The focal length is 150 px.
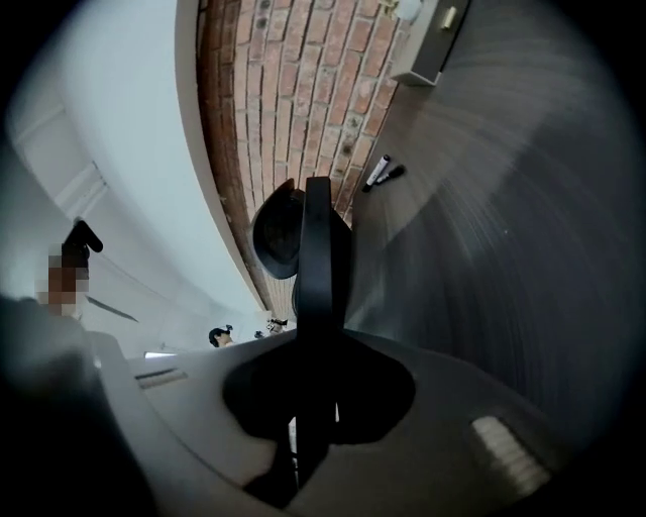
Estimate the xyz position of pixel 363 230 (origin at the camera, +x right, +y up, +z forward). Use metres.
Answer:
(0.103, 0.057, 0.386)

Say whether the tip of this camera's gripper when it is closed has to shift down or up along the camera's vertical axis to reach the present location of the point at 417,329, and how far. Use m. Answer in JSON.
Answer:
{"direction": "down", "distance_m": 0.021}

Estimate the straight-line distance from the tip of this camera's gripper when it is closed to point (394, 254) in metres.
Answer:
0.16

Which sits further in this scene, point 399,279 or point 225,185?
point 225,185

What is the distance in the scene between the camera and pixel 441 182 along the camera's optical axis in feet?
0.44

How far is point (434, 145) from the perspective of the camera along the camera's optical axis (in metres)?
0.15

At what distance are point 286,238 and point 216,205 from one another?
58.7cm

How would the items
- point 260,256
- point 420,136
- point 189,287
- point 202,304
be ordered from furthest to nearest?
point 202,304 > point 189,287 > point 260,256 > point 420,136

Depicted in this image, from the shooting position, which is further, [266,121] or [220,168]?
[220,168]

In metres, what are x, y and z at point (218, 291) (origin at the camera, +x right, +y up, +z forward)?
(-1.655, -0.604, 2.100)

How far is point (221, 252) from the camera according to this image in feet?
3.28

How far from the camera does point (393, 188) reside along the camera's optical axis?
26.1cm

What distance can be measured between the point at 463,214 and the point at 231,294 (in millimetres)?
2479

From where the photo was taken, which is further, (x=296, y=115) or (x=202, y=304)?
(x=202, y=304)

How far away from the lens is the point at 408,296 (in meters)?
0.16

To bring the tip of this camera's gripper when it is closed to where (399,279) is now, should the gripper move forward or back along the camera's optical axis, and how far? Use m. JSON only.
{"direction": "forward", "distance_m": 0.077}

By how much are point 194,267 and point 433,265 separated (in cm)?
205.0

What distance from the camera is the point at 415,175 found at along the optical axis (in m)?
0.19

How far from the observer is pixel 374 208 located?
13.26 inches

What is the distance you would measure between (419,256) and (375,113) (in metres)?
0.48

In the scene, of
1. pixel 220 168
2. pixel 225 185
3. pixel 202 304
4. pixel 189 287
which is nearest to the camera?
pixel 220 168

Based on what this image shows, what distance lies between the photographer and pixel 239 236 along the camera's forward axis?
1.01 metres

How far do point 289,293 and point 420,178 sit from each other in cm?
180.3

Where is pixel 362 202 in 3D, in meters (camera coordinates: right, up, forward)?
(0.121, 0.157, 0.456)

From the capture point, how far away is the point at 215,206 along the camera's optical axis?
0.68 m

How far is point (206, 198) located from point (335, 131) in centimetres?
63.0

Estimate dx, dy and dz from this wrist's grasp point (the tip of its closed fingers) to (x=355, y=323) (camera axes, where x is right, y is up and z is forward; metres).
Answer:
(0.069, -0.084, 0.171)
